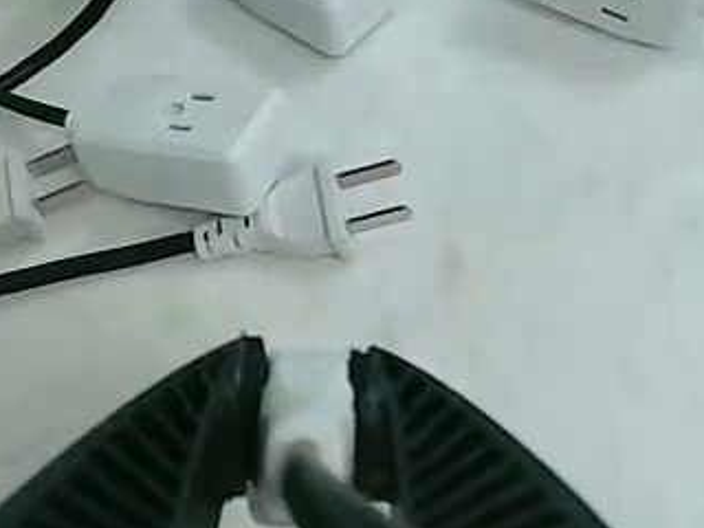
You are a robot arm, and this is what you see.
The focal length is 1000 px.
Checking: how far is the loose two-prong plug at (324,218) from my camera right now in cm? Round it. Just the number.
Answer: 23
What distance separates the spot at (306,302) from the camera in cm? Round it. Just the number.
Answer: 23
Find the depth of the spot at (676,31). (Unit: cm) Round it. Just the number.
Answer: 24
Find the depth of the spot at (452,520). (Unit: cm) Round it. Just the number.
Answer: 10
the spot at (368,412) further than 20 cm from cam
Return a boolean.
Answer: false
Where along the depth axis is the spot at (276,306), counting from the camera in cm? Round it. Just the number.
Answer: 23
